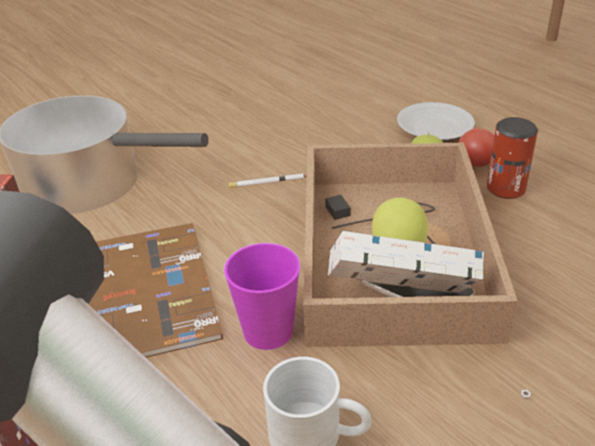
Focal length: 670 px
So is the block at (337, 207) further from the camera than 200 cm, would you say? True or false?
=> false
Not the pixel distance, the real one: how far is the block at (337, 207) from the box at (404, 263)? A rough figure will do.
=> 26 cm
From the camera, how far is the book at (157, 291)? A rough figure will do.
=> 93 cm
How far back from the lens is the spot at pixel (130, 154)? A rough figure will do.
=> 115 cm
